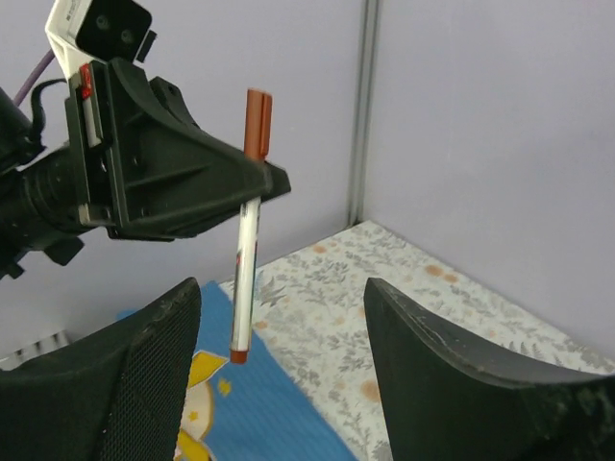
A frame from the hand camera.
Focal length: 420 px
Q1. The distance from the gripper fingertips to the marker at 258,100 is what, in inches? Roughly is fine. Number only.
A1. 4

